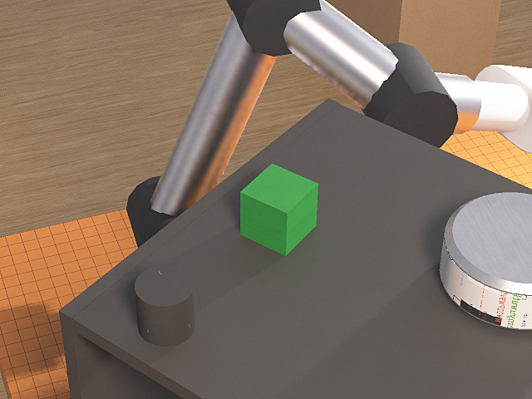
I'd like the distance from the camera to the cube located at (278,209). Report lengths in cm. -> 70.5 cm
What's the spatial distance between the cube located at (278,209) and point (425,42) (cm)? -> 208.5 cm
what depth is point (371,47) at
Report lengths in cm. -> 101.6 cm
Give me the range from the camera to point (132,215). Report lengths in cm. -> 116.7 cm
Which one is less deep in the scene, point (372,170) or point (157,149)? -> point (372,170)
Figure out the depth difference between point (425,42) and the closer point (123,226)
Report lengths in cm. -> 138.3 cm
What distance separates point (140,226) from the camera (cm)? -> 114.4 cm
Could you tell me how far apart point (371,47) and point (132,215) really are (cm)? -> 29.7 cm
